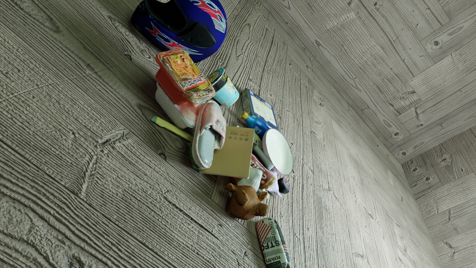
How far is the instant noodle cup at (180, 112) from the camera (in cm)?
105.9
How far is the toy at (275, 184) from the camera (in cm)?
124.6
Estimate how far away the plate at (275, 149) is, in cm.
132.2
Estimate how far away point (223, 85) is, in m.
1.239
